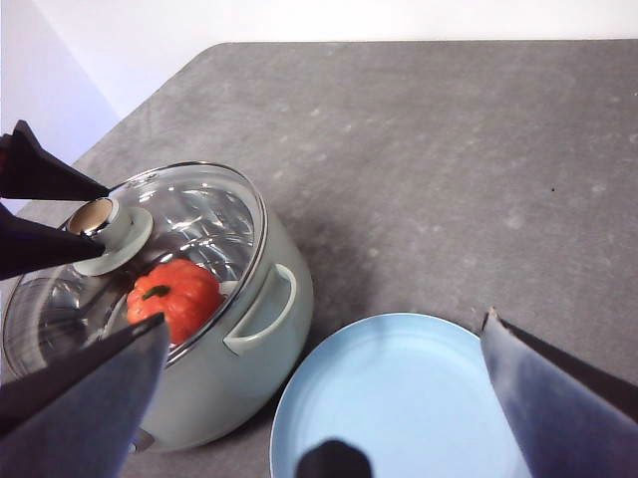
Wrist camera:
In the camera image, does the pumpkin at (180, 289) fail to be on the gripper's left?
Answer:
no
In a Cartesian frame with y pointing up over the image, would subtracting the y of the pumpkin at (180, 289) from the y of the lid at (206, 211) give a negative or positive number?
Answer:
positive
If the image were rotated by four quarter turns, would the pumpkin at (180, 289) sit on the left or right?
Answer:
left
